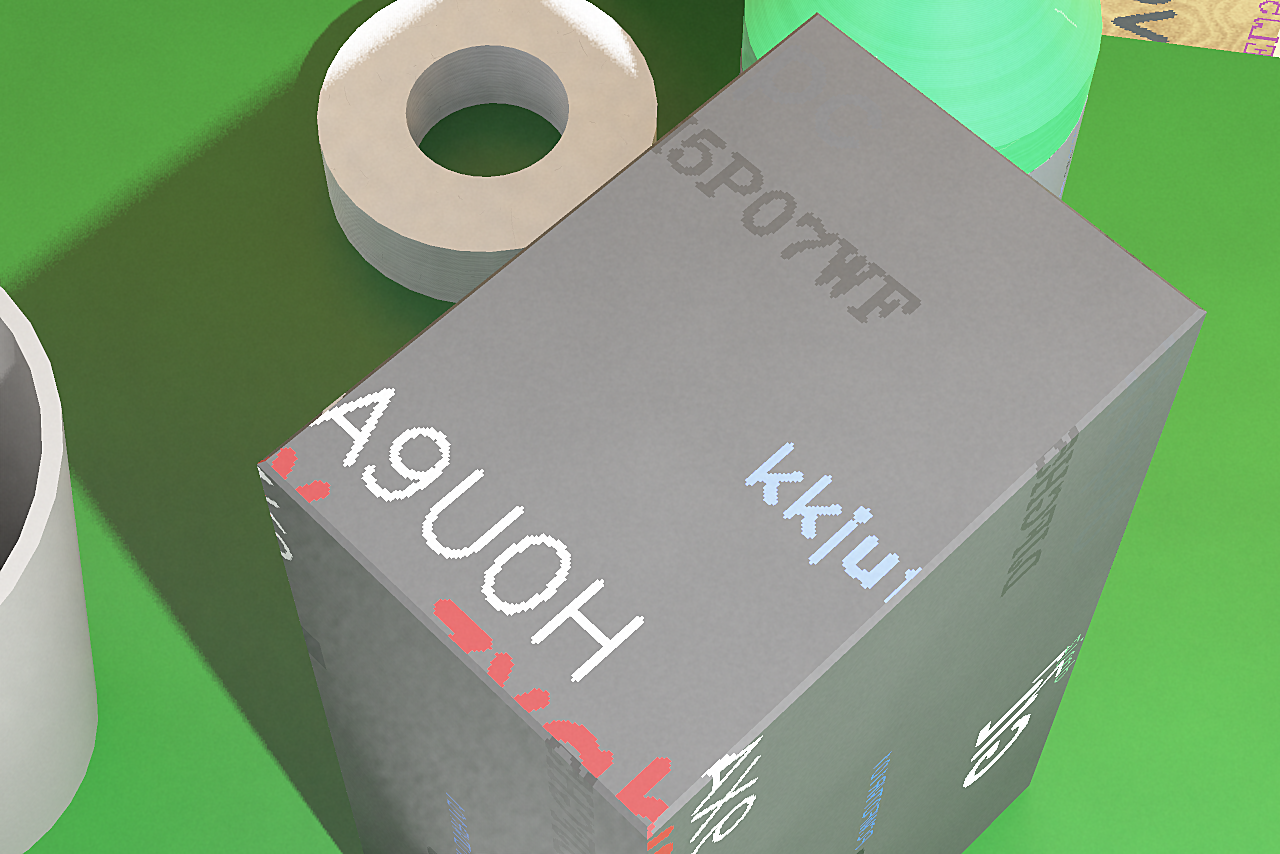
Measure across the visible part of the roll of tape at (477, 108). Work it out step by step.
True size ≈ 6.8 cm
Endpoints: (338, 221), (599, 10)
Size in pixels = √((599 - 338)² + (221 - 10)²) = 336 px
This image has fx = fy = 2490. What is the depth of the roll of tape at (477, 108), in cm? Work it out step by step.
Distance = focal length · true size / size in pixels = 2490 · 6.8 / 336 = 50.4 cm
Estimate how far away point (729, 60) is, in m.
0.52
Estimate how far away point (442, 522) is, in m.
0.29
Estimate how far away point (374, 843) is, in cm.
39.3
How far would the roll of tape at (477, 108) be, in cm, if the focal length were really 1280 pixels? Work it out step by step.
Distance = focal length · true size / size in pixels = 1280 · 6.8 / 336 = 25.9 cm
